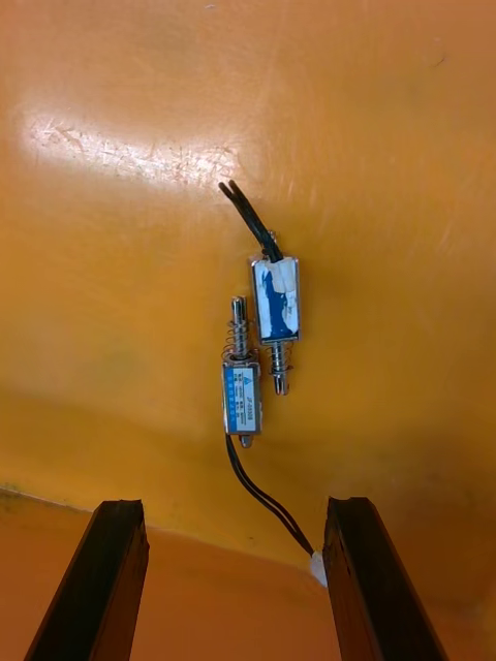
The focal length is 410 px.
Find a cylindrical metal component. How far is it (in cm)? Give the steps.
Location: (240, 320)
Edge pixels: (238, 296), (241, 358)
Span in the image = √((241 - 238)² + (358 - 296)²) = 62 px
Real span ≈ 2.3 cm
Depth = focal length · real span / span in the image = 410 · 2.3 / 62 = 15.2 cm
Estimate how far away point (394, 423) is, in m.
0.164
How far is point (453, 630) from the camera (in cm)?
17.8
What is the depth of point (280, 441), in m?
0.170
